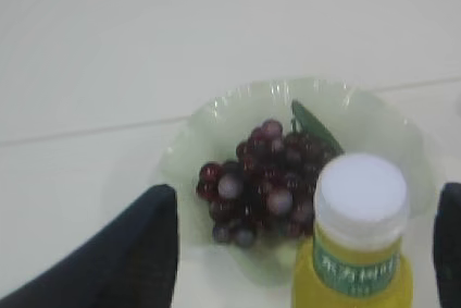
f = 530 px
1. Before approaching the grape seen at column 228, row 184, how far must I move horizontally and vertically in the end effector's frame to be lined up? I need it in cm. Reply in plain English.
In the gripper's own frame, pointing the fingers straight at the grape seen at column 228, row 184 calls for a shift of 5.2 centimetres left and 13.5 centimetres down.
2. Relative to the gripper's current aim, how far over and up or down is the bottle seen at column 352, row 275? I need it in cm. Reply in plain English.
The move is 2.1 centimetres right and 8.6 centimetres down.
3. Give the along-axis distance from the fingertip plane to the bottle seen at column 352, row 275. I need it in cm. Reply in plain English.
About 8.1 centimetres along the axis.
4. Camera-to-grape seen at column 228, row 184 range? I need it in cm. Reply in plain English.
The grape seen at column 228, row 184 sits about 38.3 centimetres away.
